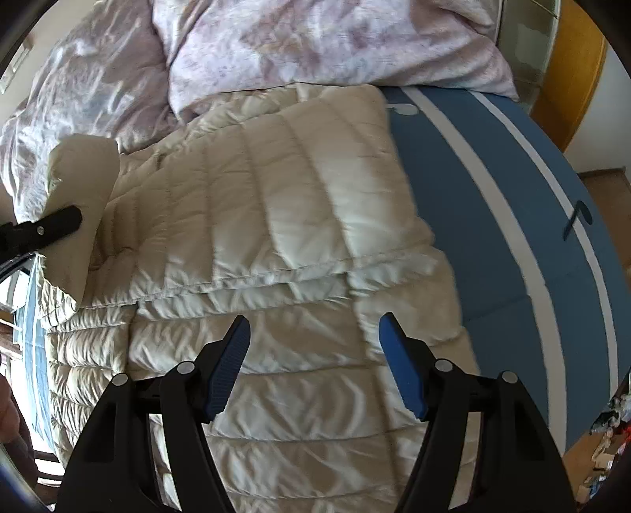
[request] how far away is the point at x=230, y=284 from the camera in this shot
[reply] about 0.161 m
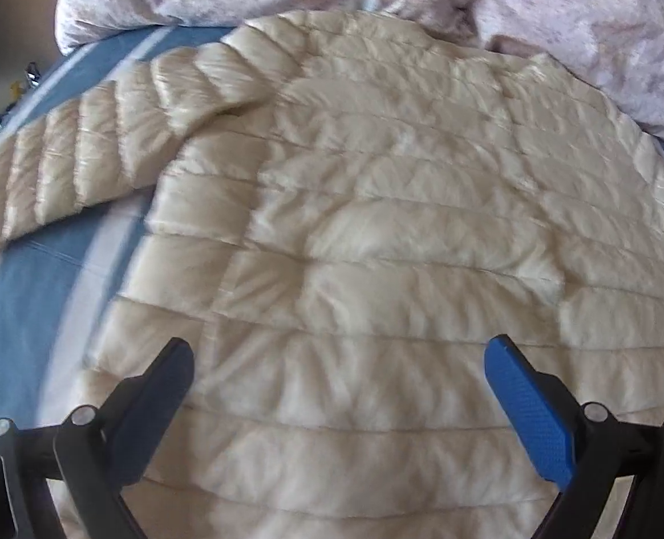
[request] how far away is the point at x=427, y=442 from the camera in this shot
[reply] about 0.150 m
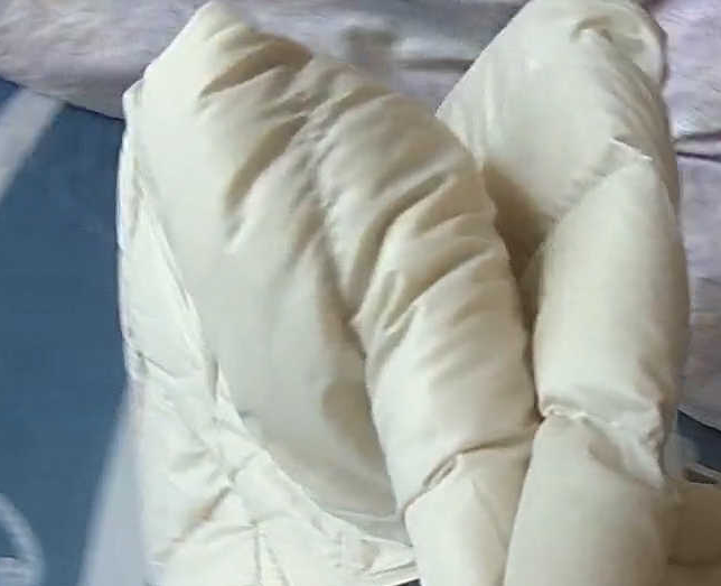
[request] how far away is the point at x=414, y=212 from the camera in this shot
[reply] about 0.111 m
